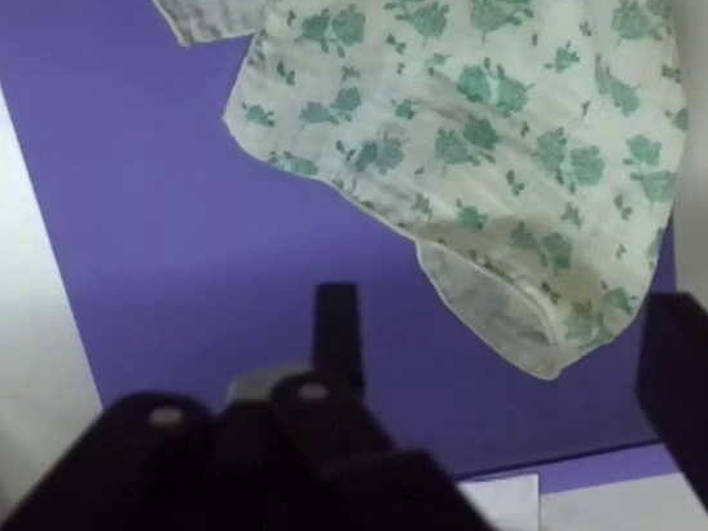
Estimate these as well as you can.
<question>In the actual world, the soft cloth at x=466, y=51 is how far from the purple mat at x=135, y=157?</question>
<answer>about 14.0 centimetres</answer>
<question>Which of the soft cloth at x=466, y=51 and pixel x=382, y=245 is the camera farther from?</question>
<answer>pixel x=382, y=245</answer>
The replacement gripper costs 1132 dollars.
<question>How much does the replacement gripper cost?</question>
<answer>1132 dollars</answer>
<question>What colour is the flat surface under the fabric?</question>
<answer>Purple</answer>
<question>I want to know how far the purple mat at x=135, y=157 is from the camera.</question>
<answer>about 38.1 centimetres</answer>
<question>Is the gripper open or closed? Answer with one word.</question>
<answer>Open</answer>
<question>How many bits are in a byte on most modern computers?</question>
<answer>Eight bits</answer>
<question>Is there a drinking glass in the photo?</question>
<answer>No</answer>
